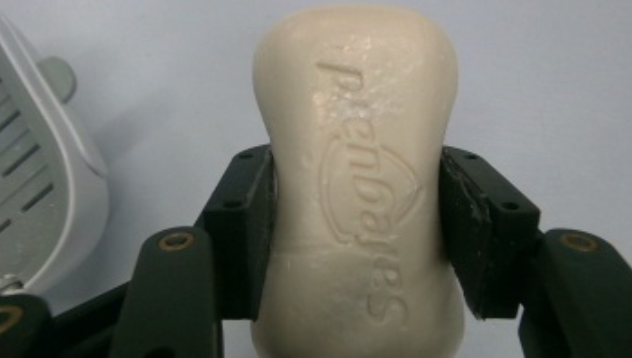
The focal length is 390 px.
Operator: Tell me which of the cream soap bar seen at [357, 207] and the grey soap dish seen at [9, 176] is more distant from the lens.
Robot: The grey soap dish lies farther out.
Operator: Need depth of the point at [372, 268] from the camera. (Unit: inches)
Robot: Maybe 3.0 inches.
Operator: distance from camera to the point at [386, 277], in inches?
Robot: About 3.0 inches from the camera.
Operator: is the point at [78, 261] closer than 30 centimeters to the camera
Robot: Yep.
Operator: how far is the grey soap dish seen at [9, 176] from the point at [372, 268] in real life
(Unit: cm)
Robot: Roughly 15.1 centimeters.
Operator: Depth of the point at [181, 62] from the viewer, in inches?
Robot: Somewhere near 7.9 inches.
